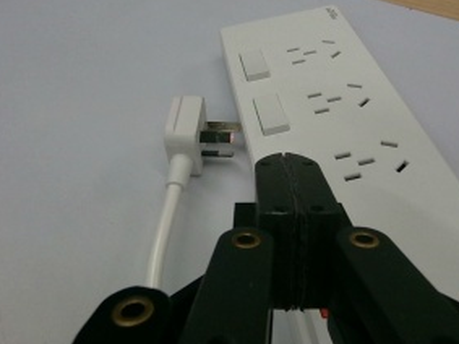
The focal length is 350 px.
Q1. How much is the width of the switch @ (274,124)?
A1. 0.5 in

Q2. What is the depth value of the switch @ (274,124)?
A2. 7.2 in

